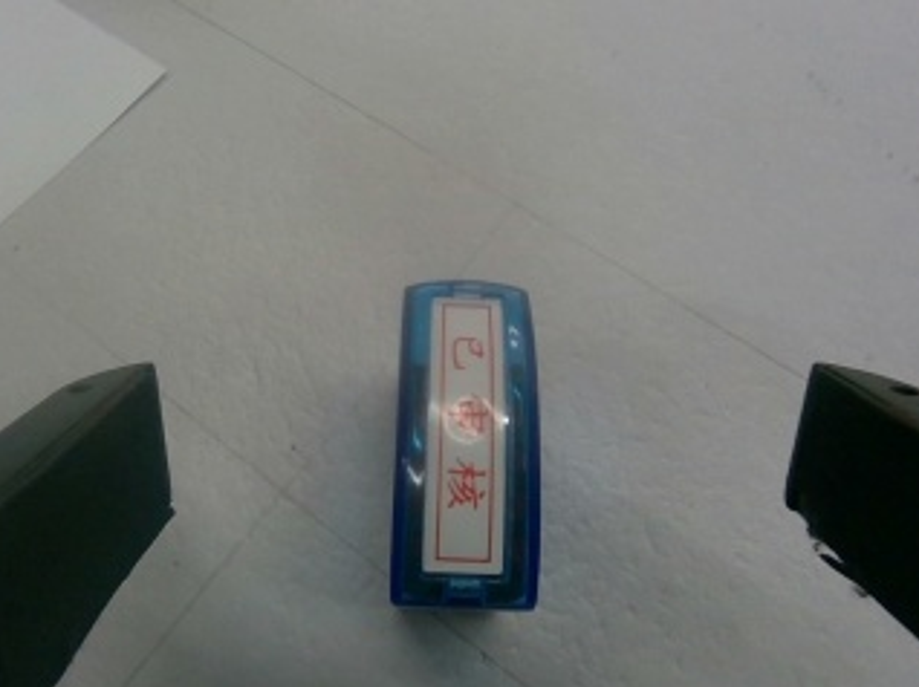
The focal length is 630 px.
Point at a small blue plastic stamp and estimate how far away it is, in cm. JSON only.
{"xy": [463, 561], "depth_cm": 8.0}
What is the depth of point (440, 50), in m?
0.182
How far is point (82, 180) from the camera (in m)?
0.168
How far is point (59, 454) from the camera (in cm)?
6.6
